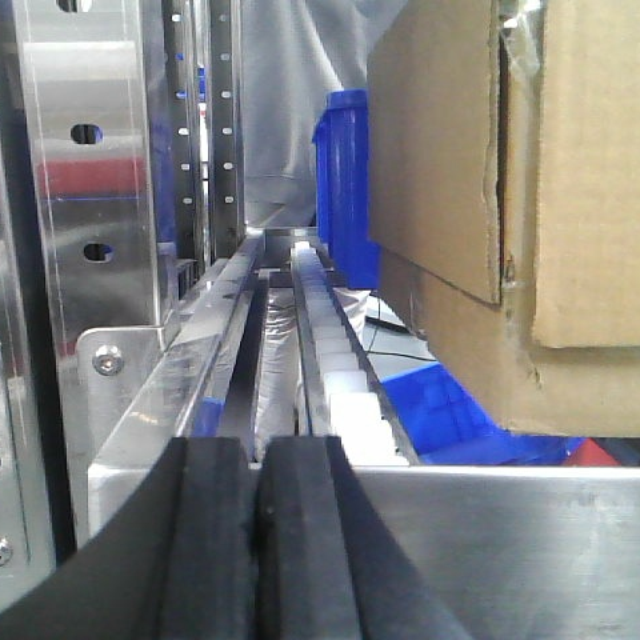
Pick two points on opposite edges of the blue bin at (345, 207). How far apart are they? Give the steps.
Actual size ~ 18.3 cm
Edge pixels: (336, 92), (352, 287)
Size in pixels = sqrt((352 - 336)**2 + (287 - 92)**2) = 196 px
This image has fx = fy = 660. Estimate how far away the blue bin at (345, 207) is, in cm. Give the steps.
Depth = focal length * actual size / size in pixels = 660 * 18.3 / 196 = 61.6 cm
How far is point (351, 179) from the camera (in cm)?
60.0
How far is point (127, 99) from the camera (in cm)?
25.9
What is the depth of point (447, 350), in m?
0.322
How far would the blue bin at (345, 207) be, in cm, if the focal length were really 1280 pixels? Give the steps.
Depth = focal length * actual size / size in pixels = 1280 * 18.3 / 196 = 119.5 cm
